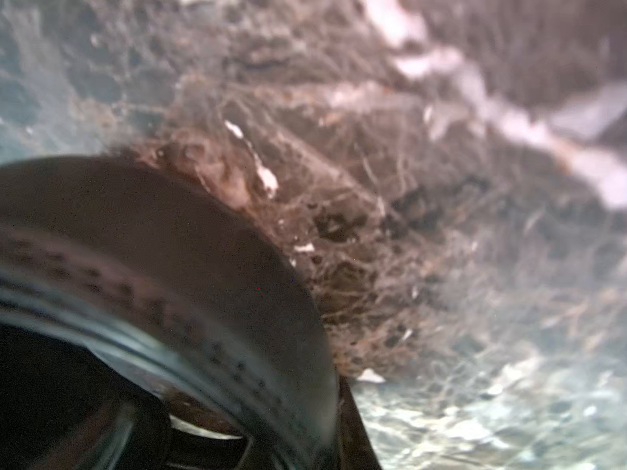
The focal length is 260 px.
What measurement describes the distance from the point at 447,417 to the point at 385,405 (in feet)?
0.070

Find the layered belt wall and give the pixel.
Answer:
(184, 277)

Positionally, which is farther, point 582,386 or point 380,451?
point 380,451

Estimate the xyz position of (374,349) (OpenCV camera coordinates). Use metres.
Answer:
(0.020, 0.034, 0.085)

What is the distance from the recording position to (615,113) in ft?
0.172

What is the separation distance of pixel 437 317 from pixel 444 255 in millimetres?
19

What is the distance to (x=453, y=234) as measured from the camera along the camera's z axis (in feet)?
0.217

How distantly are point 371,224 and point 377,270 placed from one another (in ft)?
0.043

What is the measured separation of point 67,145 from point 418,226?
96mm

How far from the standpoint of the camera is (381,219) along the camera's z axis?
2.64 inches

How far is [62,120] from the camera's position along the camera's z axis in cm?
6.8

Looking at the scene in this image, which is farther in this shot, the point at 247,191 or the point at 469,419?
the point at 469,419

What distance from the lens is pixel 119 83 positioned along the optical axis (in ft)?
0.203

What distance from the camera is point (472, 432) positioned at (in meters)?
0.095

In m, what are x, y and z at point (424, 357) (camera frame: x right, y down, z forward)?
(0.035, 0.036, 0.084)

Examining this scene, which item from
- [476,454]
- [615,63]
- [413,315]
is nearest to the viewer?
[615,63]

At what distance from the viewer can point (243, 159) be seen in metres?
0.066

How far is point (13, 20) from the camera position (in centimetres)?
5.9
